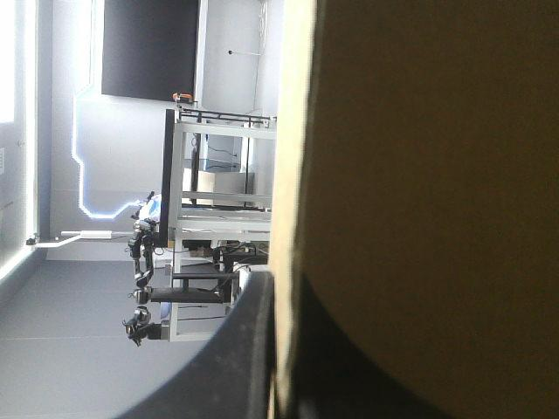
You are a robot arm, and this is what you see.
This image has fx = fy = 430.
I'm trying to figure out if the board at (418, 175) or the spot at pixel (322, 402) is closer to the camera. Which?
The spot at pixel (322, 402)
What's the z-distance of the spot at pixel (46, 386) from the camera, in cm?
About 293.1cm
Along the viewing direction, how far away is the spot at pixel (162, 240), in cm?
About 250.0cm
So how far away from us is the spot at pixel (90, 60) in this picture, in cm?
About 449.3cm
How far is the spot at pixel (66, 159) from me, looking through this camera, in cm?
About 467.0cm
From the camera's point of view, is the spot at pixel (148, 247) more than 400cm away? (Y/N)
N
